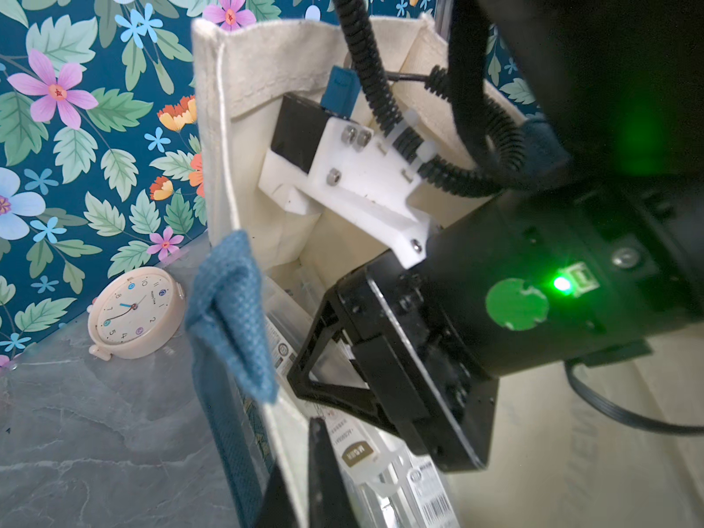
<question>How much distance separates the camera from pixel (474, 290), in cm? Return JSON.</question>
<answer>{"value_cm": 10.2}</answer>
<question>How much more distant from the viewpoint is pixel (333, 58) than pixel (370, 306), in cm? Return JSON.</question>
<answer>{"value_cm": 3.1}</answer>
<question>i need the depth for pixel (548, 243)
Report lengths in cm. Return JSON.</question>
<answer>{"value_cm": 8.8}</answer>
<question>Along the viewing direction, how far away is pixel (503, 313), in cm? Return JSON.</question>
<answer>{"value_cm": 9.8}</answer>
